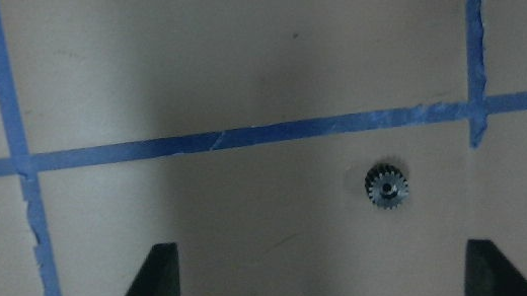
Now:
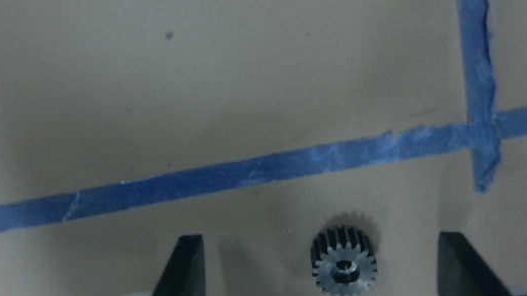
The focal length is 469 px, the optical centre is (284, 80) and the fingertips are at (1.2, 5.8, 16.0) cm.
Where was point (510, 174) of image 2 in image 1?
[492, 137]
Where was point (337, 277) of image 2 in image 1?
[383, 194]
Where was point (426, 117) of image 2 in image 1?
[443, 96]
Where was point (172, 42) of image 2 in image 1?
[297, 39]
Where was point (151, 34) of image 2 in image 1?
[283, 34]
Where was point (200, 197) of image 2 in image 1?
[299, 139]
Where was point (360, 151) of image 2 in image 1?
[401, 116]
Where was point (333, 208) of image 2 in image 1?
[382, 152]
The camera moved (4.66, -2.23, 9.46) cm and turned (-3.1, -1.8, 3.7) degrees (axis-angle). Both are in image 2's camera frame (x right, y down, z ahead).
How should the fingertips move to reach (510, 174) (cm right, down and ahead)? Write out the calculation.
In image 1: (492, 137)
Lens distortion: small
Without the rotation = (492, 137) rotated by (3.1, 1.8, -3.7) degrees = (511, 98)
Disparity in y = 98 - 174 = -76 px
Pixels from centre = 98 - 80 = 18 px
Depth = (focal length · move down - pixels from centre · move ahead) / disparity = (469 · (-2.23) - 18 · 9.46) / (-76) = (-1045.87 - 170.28) / (-76) = -1216.15 / (-76) = 16.0 cm
Right of the camera = (x - centre x) · depth / focal length = (510 - 284) · 16.0 / 469 = 7.7 cm
Down from the camera = (y - centre y) · depth / focal length = (174 - 80) · 16.0 / 469 = 3.2 cm
From the fingertips = (right, down, depth) - fingertips = (7.7, 3.2, 16.0) - (1.2, 5.8, 16.0) = (6.5, -2.6, 0.0) cm
If I closed now, would that point be between the fingertips? no
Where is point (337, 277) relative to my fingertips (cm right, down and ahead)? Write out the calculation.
In image 1: (383, 194)
Lens distortion: small
Without the rotation = (383, 194) rotated by (3.1, 1.8, -3.7) degrees = (404, 161)
Disparity in y = 161 - 277 = -116 px
Pixels from centre = 161 - 80 = 81 px
Depth = (focal length · move down - pixels from centre · move ahead) / disparity = (469 · (-2.23) - 81 · 9.46) / (-116) = (-1045.87 - 766.26) / (-116) = -1812.13 / (-116) = 15.6 cm
Right of the camera = (x - centre x) · depth / focal length = (337 - 284) · 15.6 / 469 = 1.8 cm
Down from the camera = (y - centre y) · depth / focal length = (277 - 80) · 15.6 / 469 = 6.6 cm
From the fingertips = (right, down, depth) - fingertips = (1.8, 6.6, 15.6) - (1.2, 5.8, 16.0) = (0.6, 0.8, -0.4) cm
If I closed now, would that point be between the fingertips? yes
